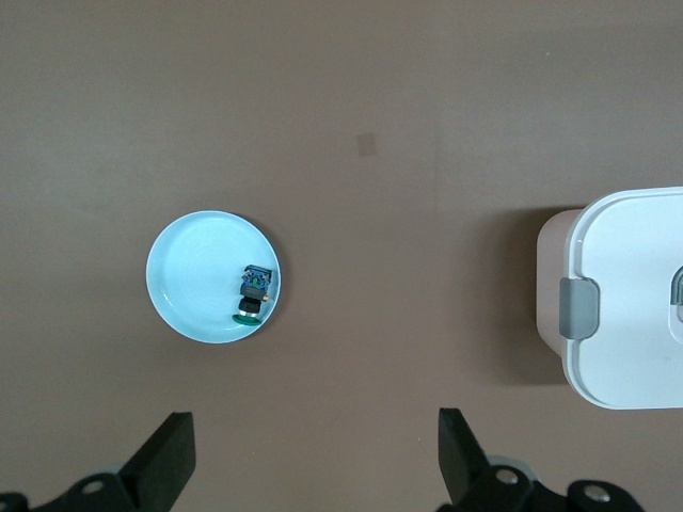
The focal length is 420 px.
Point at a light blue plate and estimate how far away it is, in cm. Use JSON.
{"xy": [192, 277], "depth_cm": 57.8}
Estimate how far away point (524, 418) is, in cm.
60.4
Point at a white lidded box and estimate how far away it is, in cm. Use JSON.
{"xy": [629, 300], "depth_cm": 41.8}
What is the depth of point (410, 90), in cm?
54.3
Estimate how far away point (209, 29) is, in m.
0.535
